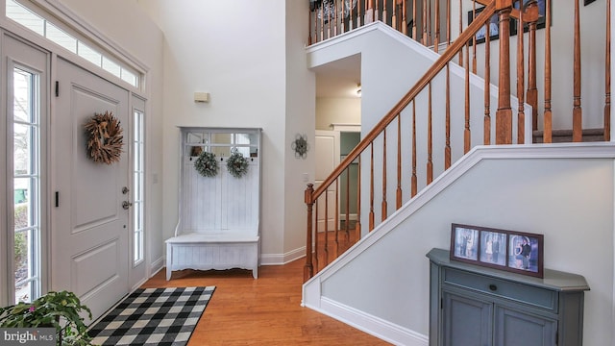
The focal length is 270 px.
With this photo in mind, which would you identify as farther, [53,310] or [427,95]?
[427,95]

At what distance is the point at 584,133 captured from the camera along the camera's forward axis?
77.1 inches

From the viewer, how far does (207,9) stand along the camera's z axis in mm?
3449

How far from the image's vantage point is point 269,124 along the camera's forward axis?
3.53 metres

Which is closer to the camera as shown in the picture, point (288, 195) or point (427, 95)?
point (427, 95)

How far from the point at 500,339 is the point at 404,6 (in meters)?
3.12

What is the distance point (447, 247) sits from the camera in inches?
69.1

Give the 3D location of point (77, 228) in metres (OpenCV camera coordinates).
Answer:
(-1.75, 0.42, 2.06)

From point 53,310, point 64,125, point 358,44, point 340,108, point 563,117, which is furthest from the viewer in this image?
point 340,108

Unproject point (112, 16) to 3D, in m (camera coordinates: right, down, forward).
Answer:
(-1.74, -1.39, 2.42)

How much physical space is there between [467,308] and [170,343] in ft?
6.56

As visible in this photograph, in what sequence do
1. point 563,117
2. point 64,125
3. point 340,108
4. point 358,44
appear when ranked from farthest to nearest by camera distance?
point 340,108
point 358,44
point 563,117
point 64,125

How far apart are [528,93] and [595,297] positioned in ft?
4.17

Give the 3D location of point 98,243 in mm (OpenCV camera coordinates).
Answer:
(-1761, 595, 2281)

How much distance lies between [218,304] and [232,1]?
3.56m

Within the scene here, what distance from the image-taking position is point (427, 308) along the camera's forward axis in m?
1.84

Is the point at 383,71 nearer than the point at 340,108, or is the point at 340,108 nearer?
the point at 383,71

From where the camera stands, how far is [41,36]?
1749 millimetres

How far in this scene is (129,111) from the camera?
2.69 metres

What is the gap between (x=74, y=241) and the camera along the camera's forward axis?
203 cm

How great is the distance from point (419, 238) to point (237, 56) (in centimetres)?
305

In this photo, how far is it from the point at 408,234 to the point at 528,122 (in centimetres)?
116

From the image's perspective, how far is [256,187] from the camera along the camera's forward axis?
344 centimetres
